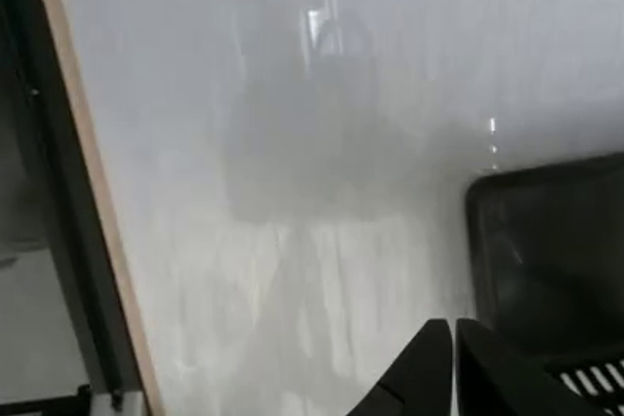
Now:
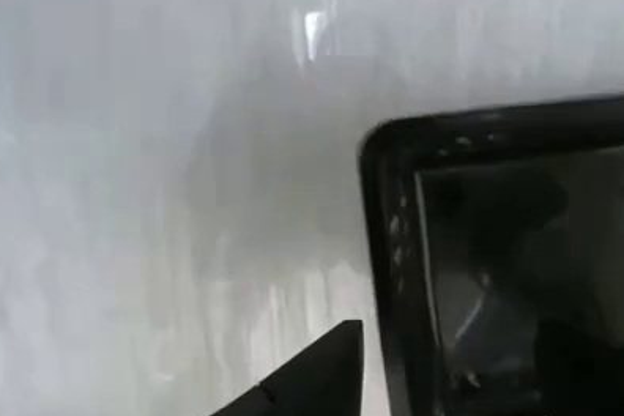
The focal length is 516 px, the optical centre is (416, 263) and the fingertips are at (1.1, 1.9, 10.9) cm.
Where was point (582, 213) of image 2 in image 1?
[599, 218]
